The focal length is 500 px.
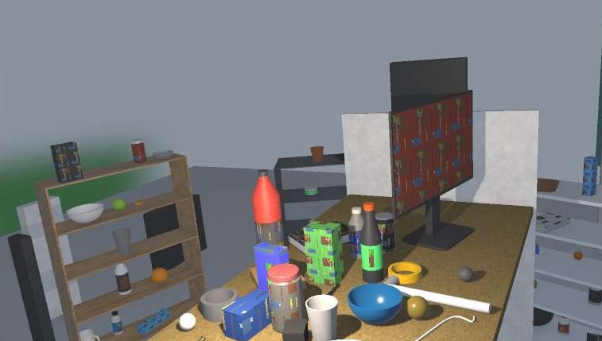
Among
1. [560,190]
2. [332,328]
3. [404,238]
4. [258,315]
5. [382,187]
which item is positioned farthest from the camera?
[560,190]

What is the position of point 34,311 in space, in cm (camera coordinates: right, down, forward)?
(-111.2, 59.1, 208.0)

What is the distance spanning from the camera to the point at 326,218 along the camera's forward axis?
2010mm

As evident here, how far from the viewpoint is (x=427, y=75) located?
2809 mm

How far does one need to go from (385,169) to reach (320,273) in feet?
2.816

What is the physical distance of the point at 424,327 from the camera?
119.3 cm

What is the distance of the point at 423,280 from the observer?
56.08 inches

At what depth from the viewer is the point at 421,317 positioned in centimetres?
120.8

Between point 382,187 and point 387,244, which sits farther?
point 382,187

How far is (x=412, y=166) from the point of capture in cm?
154.5

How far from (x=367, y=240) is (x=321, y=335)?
34.8 cm

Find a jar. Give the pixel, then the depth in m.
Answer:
[285,295], 1.187 m

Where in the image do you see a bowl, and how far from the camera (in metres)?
(374, 300), 1.296 metres

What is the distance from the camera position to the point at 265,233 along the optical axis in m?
1.559

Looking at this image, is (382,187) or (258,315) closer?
(258,315)

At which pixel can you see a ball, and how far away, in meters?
[465, 274], 1.371 meters

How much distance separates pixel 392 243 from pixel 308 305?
21.07 inches

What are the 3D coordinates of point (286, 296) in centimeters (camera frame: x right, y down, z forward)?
(-3.4, 29.9, 118.8)

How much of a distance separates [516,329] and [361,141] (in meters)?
1.017

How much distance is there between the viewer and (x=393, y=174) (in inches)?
57.99
